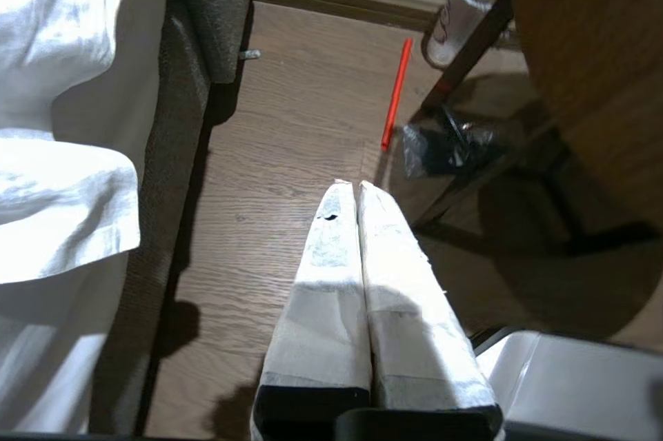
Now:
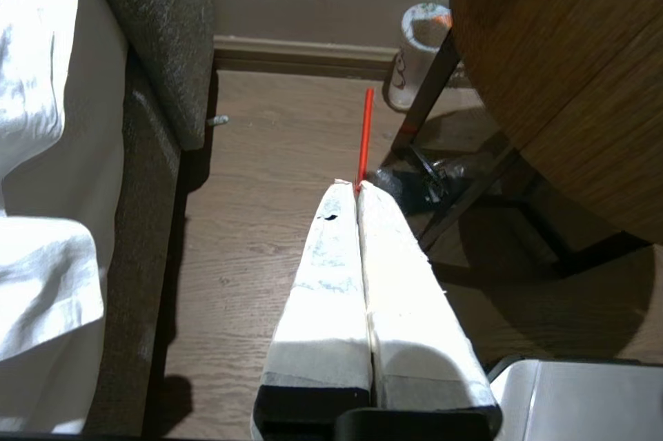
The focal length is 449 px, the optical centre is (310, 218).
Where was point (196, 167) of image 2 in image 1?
[224, 100]
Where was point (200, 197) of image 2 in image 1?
[224, 131]
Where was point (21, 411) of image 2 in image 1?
[53, 321]
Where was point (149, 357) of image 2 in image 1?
[164, 283]
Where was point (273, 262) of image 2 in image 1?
[289, 205]
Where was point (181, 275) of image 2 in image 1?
[198, 207]
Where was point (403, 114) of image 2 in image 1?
[439, 70]
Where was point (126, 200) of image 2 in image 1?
[157, 130]
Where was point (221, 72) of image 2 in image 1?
[257, 3]
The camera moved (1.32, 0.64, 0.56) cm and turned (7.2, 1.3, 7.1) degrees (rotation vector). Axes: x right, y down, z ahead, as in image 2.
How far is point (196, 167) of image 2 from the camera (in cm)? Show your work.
Match in image 1: (224, 100)
Lens distortion: small
Without the rotation = (224, 100) rotated by (-7.2, -1.3, -7.1) degrees = (205, 170)
Parallax in x = 205 - 196 = 9 px, too small to triangulate
Depth by eye ~ 82.3 cm
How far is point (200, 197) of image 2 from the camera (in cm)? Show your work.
Match in image 1: (224, 131)
Lens distortion: small
Without the rotation = (224, 131) rotated by (-7.2, -1.3, -7.1) degrees = (208, 200)
Parallax in x = 208 - 200 = 8 px, too small to triangulate
Depth by eye ~ 80.3 cm
